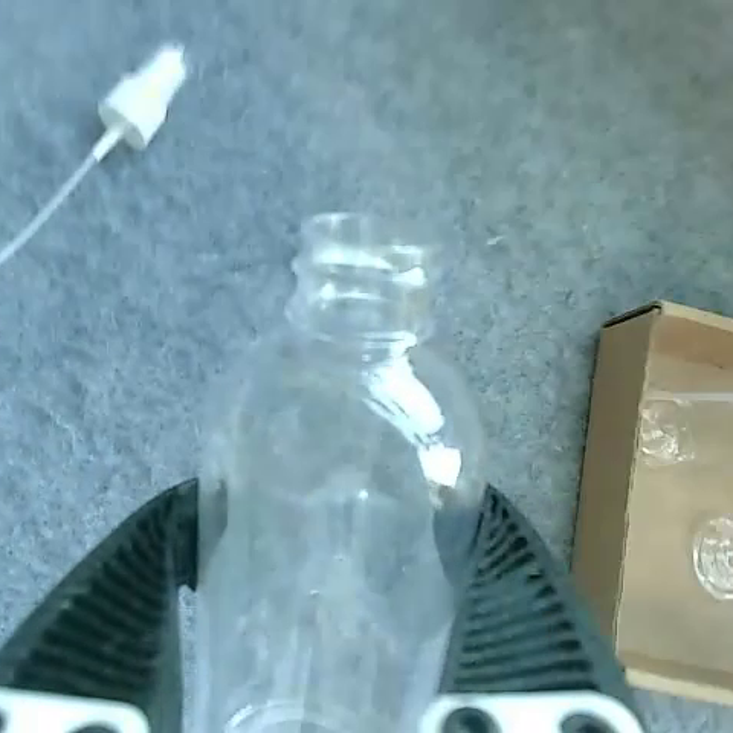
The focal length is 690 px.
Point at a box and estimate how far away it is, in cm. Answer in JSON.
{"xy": [684, 527], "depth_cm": 31.3}
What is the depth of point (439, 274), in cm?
31.2
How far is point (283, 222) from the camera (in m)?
0.301
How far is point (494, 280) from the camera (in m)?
0.318
